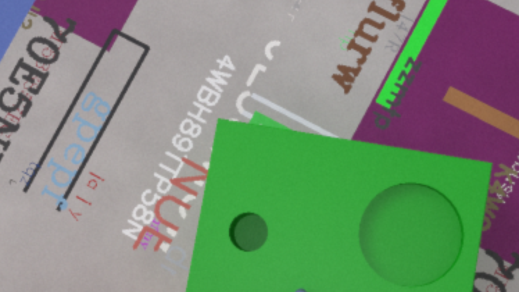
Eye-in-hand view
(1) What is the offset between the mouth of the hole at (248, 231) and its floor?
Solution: 1.6 cm.
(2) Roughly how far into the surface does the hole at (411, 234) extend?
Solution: 0.4 cm.
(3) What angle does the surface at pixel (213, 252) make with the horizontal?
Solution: 0°.
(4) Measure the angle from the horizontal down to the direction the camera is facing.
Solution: 79°.
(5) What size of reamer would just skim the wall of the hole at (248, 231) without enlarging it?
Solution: 1.5 cm.
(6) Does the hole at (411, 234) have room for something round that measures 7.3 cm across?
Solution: No.
